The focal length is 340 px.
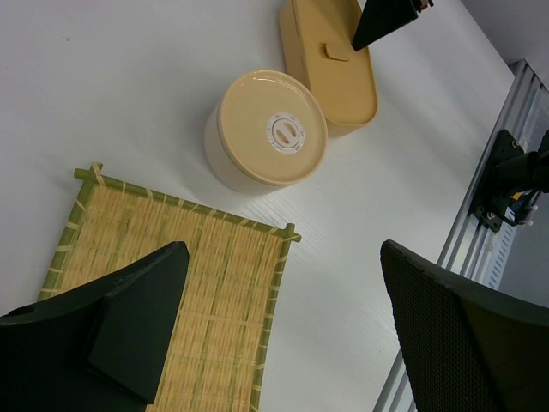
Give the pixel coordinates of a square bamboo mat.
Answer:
(190, 258)

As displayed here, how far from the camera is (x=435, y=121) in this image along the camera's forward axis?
1.790ft

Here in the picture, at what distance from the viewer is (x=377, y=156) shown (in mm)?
474

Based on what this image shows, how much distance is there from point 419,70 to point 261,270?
0.429 meters

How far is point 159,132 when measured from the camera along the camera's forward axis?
341 mm

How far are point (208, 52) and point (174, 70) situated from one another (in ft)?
0.161

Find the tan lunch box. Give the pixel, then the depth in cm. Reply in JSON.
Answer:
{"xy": [343, 86], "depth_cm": 40.1}

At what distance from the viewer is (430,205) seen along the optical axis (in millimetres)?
508

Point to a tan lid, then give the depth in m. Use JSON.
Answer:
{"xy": [270, 129], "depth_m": 0.323}

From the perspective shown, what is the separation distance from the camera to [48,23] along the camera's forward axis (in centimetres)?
31.1

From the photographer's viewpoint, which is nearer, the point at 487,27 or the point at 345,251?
the point at 345,251

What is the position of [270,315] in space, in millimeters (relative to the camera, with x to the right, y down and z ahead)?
(-9, 115, 353)

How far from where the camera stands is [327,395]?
0.381 meters

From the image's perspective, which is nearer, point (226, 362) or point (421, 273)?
point (421, 273)

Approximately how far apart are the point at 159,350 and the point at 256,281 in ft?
0.782

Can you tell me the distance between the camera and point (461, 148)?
56.7 cm

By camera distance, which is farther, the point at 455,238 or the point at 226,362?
the point at 455,238

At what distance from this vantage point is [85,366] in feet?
0.249

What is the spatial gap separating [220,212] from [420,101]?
386 mm

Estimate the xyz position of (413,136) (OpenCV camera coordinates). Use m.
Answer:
(0.208, -0.109, 0.515)
